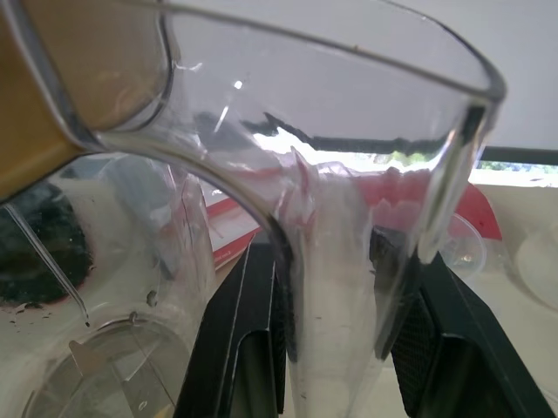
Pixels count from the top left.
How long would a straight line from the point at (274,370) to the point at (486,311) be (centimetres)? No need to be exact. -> 4 centimetres
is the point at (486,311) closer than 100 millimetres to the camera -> Yes
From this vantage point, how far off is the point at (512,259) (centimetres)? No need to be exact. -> 33 centimetres
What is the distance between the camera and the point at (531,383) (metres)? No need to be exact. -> 0.06 metres
